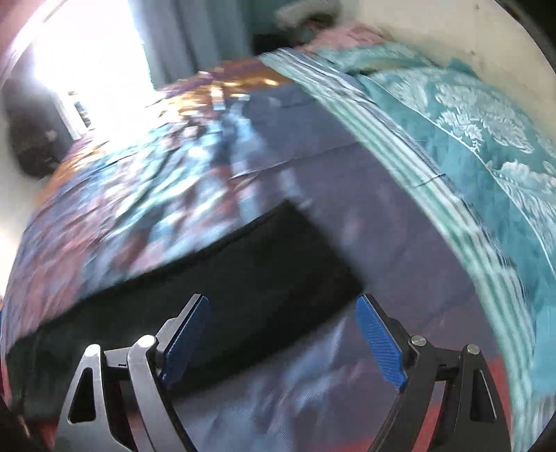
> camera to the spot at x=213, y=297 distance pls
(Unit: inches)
6.5 inches.
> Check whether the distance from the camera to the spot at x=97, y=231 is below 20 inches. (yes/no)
Yes.
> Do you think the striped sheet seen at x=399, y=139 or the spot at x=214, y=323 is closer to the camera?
The spot at x=214, y=323.
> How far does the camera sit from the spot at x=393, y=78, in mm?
291 millimeters.
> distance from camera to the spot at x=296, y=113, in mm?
318 millimeters.
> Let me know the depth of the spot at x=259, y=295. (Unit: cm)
16.2 centimeters.
